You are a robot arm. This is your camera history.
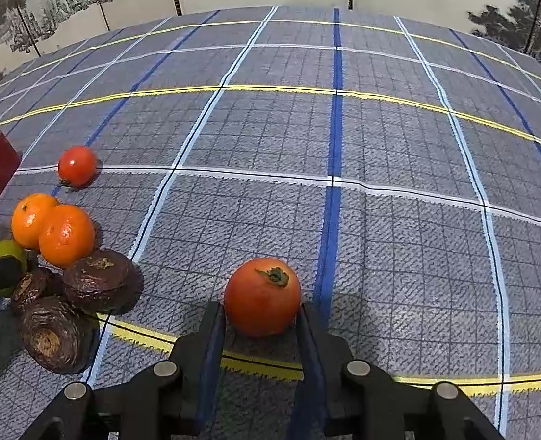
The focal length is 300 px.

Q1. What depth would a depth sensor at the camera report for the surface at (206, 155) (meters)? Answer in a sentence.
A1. Measured from the camera, the surface at (206, 155) is 0.200 meters away.

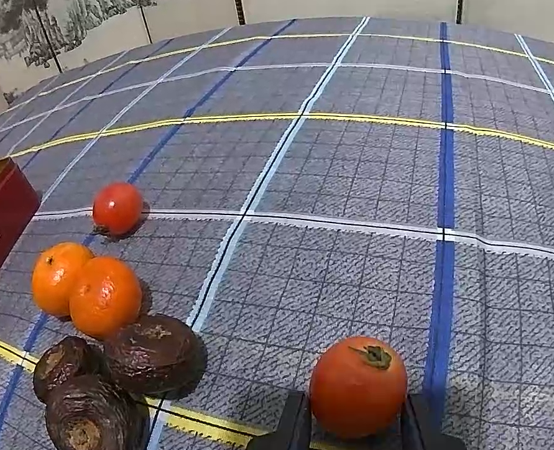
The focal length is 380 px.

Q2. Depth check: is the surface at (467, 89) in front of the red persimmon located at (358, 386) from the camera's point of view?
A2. Nope

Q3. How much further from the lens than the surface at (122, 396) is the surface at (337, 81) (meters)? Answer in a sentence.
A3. Taking the surface at (122, 396) as the reference, the surface at (337, 81) is farther away by 0.190 meters.

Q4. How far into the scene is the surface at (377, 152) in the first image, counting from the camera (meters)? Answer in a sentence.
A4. Measured from the camera, the surface at (377, 152) in the first image is 0.192 meters away.

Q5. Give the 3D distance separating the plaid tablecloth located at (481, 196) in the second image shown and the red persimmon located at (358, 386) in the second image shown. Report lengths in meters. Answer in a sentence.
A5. A string stretched from the plaid tablecloth located at (481, 196) in the second image shown to the red persimmon located at (358, 386) in the second image shown would measure 0.140 meters.

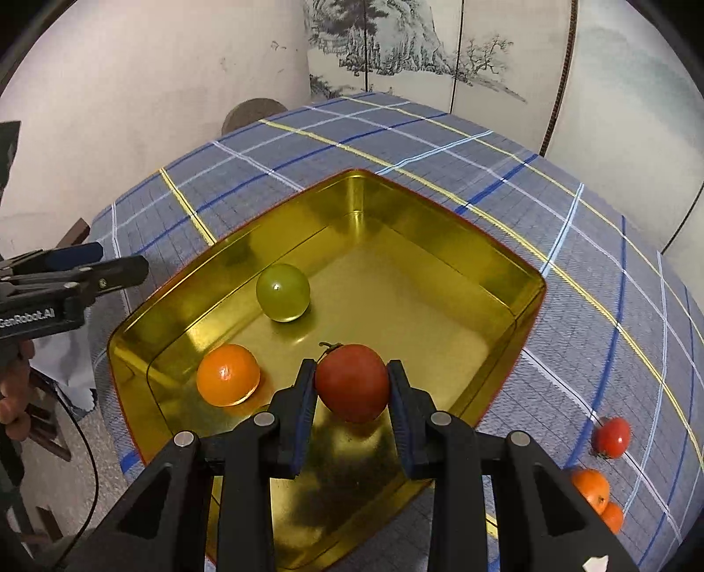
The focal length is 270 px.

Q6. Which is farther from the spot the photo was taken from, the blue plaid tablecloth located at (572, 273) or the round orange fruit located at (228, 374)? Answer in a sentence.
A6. Of the blue plaid tablecloth located at (572, 273) and the round orange fruit located at (228, 374), the camera is farther from the blue plaid tablecloth.

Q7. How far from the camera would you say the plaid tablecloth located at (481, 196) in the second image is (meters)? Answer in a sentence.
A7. The photo places the plaid tablecloth located at (481, 196) in the second image at a depth of 0.186 meters.

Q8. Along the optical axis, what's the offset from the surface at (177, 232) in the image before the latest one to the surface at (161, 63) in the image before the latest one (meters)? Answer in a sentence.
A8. The surface at (161, 63) in the image before the latest one is more remote from the camera than the surface at (177, 232) in the image before the latest one by 0.267 meters.

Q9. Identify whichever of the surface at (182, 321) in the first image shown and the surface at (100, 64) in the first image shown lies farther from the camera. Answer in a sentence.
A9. When the surface at (182, 321) in the first image shown and the surface at (100, 64) in the first image shown are compared by camera distance, the farther is the surface at (100, 64) in the first image shown.

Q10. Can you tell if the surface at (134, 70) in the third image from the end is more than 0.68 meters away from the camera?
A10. Nope

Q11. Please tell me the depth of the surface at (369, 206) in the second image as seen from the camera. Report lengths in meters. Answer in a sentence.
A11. The distance between the lens and the surface at (369, 206) in the second image is 0.194 meters.

